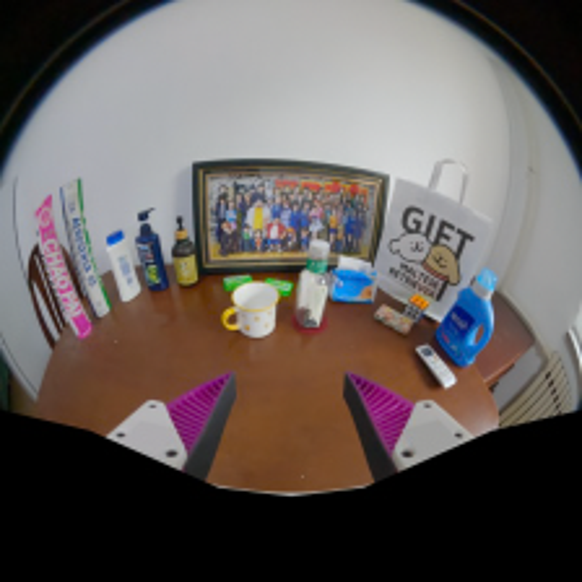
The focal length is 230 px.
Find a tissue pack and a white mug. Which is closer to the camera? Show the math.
Tissue pack: pixel (349, 276), depth: about 58.8 cm
White mug: pixel (253, 310), depth: about 42.8 cm
Compare the depths: 42.8 < 58.8
Closer: white mug
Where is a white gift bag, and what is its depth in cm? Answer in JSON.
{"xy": [432, 245], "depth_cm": 50.7}
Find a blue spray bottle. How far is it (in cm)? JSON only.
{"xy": [466, 323], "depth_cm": 41.4}
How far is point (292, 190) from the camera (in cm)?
61.9
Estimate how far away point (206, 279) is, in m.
0.66
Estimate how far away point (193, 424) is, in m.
0.08
